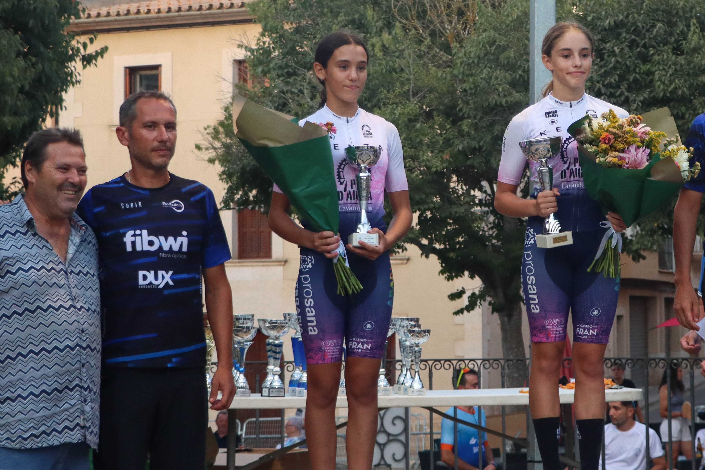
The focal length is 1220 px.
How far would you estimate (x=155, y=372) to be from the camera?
4.87 metres

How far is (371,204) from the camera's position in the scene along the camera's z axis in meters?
5.15

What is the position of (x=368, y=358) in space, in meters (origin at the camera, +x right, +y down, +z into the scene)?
(0.07, 0.51, 5.06)

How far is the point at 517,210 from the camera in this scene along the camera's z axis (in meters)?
4.93

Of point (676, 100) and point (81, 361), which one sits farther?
point (676, 100)

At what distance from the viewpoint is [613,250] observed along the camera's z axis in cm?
497

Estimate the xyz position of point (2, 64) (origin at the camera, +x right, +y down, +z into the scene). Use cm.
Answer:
(-422, -207, 1525)

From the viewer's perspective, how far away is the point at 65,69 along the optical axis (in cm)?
1906

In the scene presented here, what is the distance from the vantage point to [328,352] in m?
5.07

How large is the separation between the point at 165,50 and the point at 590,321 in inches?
1235

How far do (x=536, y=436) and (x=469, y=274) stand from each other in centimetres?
2159

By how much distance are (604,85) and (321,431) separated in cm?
1826

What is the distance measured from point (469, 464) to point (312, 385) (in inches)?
217

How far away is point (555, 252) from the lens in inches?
195

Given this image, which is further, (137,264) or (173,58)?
(173,58)

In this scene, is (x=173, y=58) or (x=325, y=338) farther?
(x=173, y=58)

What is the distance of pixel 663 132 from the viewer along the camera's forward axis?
4801mm

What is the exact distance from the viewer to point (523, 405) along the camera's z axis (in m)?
9.46

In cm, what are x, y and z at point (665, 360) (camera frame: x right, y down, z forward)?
(233, 94, 897)

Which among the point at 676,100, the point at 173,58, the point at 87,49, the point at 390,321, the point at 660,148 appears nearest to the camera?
the point at 660,148

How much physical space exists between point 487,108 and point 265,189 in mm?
4810

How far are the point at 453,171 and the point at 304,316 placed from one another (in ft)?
63.5

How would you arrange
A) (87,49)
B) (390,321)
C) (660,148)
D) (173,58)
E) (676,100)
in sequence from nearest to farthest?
(660,148), (390,321), (676,100), (87,49), (173,58)
